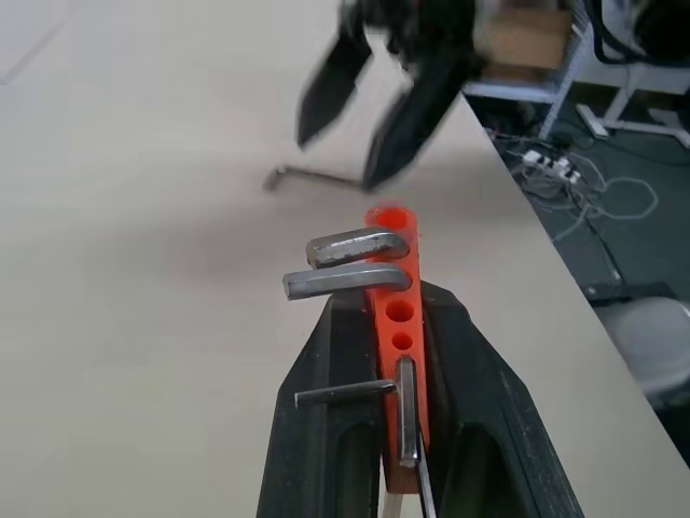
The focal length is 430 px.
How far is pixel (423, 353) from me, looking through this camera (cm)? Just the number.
6.9

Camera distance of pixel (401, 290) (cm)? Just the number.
7.4

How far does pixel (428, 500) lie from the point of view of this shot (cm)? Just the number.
6.1

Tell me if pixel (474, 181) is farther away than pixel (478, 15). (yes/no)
yes

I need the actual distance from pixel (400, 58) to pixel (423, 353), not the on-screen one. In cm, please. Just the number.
18.2

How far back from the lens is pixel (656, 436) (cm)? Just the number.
18.3

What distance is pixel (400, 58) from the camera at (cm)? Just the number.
20.9

